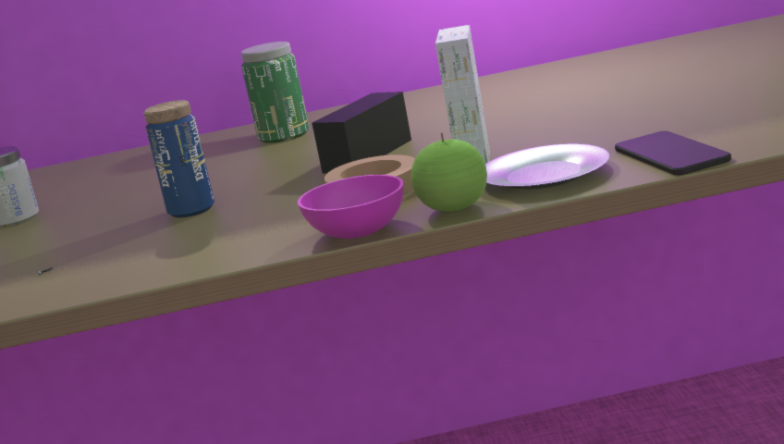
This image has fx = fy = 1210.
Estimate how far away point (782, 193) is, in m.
2.146
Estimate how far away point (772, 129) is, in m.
1.413
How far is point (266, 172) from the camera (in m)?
1.649
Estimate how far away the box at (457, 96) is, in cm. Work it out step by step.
Physical size ≈ 4.1 cm
Edges: (445, 99), (480, 93)
Size in the image = sqrt((480 - 445)^2 + (99 - 93)^2) = 36 px
Depth = focal length * physical size / size in the image = 1210 * 4.1 / 36 = 137.8 cm
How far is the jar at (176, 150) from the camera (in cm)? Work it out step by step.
Physical size ≈ 14.1 cm
Edges: (165, 103), (193, 214)
Size in the image = sqrt((193 - 165)^2 + (214 - 103)^2) = 114 px
Depth = focal length * physical size / size in the image = 1210 * 14.1 / 114 = 149.7 cm
